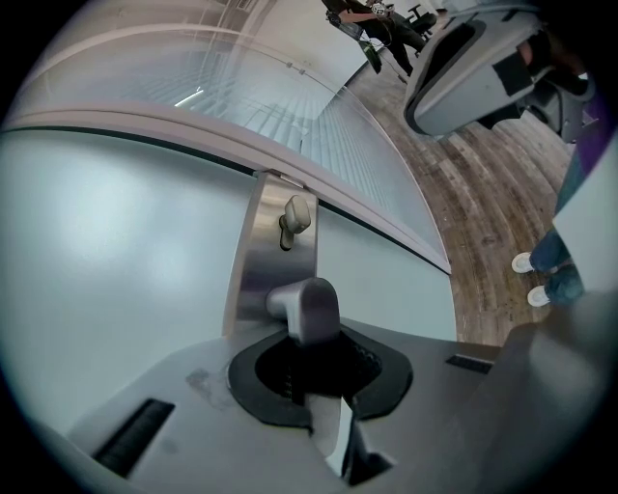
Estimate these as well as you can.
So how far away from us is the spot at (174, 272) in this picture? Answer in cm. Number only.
9.0

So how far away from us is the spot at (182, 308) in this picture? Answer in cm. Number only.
8.7

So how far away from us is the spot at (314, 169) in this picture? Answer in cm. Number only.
17.4

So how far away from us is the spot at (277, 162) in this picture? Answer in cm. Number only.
14.8

